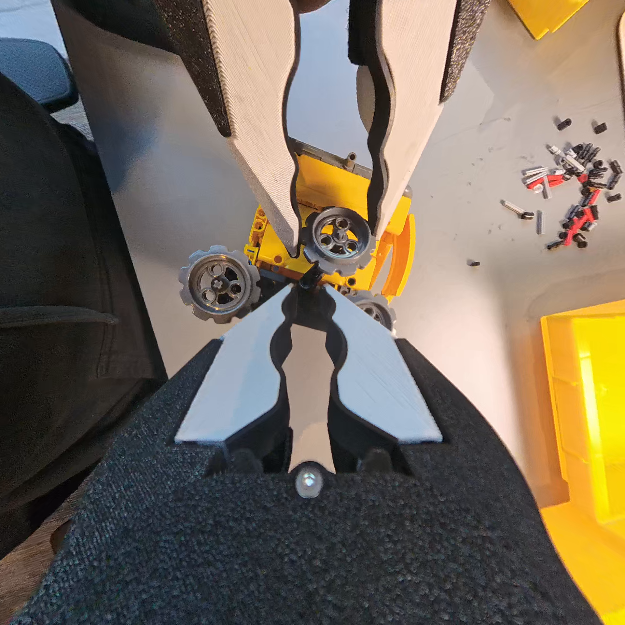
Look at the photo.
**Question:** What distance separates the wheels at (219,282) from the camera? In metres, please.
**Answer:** 0.135 meters

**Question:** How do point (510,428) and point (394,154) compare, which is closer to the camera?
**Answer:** point (394,154)

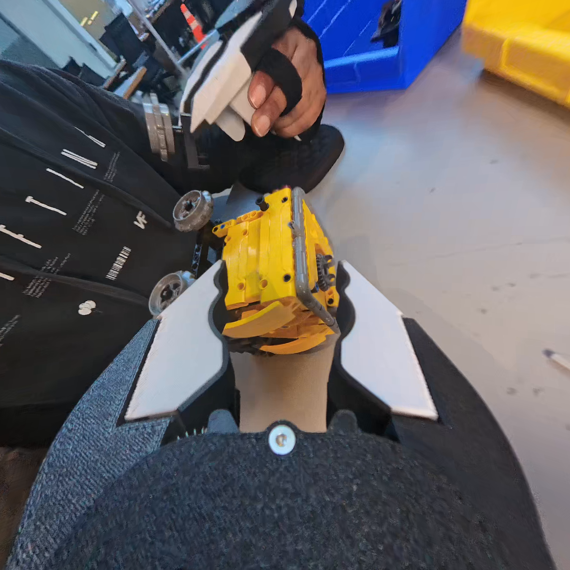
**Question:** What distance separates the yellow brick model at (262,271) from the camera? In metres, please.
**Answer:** 0.153 meters

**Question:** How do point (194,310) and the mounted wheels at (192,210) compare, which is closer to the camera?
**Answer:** point (194,310)

